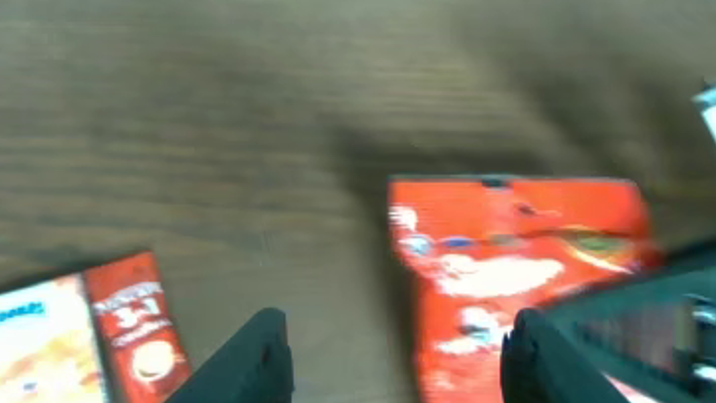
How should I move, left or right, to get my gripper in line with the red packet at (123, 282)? The side of the gripper that the red packet at (123, 282) is on is the left.
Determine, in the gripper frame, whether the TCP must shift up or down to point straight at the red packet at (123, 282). In the tool frame, the vertical direction toward the red packet at (123, 282) is down.
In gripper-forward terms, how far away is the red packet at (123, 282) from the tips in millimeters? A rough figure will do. The approach depth from the fingertips to the red packet at (123, 282) is about 167 mm.
